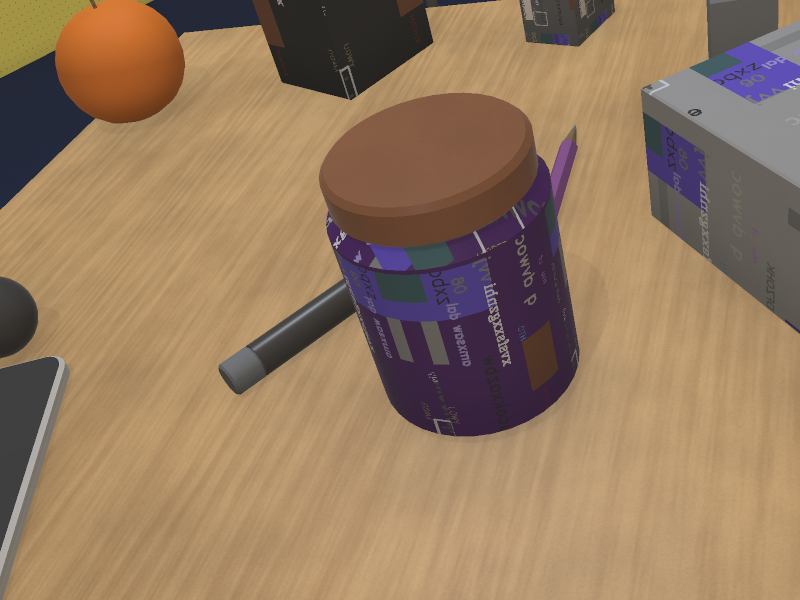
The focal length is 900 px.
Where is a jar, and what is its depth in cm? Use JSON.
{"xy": [454, 261], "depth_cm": 27.1}
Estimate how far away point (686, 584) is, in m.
0.265
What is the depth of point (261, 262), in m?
0.448
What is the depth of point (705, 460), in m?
0.296
